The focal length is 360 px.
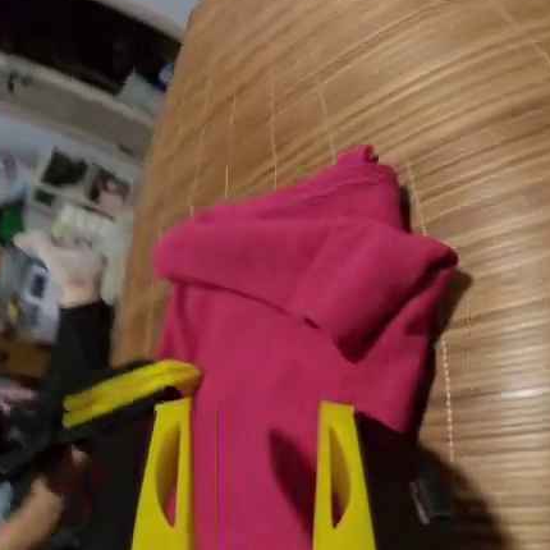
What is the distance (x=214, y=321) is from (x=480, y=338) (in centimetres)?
24.0

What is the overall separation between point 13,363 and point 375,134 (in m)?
5.11

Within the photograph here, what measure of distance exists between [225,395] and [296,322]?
0.09 m

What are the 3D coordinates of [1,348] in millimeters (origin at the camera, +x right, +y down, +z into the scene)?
(-3598, 657, 3872)

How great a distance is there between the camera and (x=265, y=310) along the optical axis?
0.31m

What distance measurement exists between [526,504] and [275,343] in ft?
0.68

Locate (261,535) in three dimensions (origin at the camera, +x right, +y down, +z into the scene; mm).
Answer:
(-8, 191, 217)

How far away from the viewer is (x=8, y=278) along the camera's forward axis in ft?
7.77

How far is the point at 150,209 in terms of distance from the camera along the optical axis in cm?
65.8

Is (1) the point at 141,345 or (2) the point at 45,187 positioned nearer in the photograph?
(1) the point at 141,345

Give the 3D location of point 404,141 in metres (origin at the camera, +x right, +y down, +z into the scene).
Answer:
(0.103, -0.115, 0.288)

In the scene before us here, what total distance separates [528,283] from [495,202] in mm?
59

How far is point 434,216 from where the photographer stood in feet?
0.79

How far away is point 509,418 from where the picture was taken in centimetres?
15.5

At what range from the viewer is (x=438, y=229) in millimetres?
235

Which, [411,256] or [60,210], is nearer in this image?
[411,256]

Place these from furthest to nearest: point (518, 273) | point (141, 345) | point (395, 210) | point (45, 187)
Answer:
point (45, 187), point (141, 345), point (395, 210), point (518, 273)

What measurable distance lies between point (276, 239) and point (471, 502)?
0.23 meters

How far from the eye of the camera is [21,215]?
2506 mm

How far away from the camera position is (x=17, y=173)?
2.42 m

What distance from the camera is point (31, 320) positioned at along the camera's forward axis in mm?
2551

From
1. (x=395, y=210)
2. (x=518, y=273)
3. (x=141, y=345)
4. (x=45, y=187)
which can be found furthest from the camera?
(x=45, y=187)

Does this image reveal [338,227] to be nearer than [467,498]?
No
